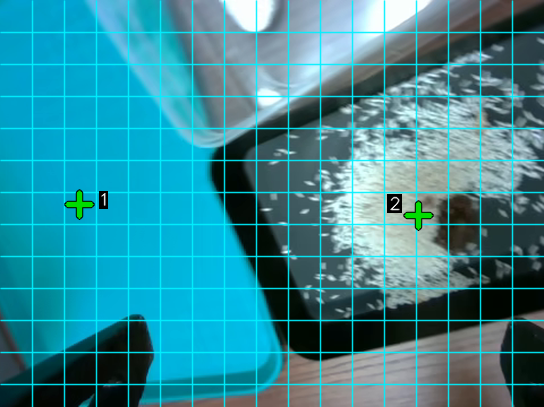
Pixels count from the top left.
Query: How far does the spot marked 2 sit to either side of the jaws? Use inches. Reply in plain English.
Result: 2.8 inches to the right, roughly.
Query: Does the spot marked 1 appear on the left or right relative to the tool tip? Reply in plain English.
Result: Left.
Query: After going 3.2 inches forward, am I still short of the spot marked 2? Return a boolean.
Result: True
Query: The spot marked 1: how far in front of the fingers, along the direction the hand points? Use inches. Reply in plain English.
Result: Roughly 9.6 inches ahead of the tips.
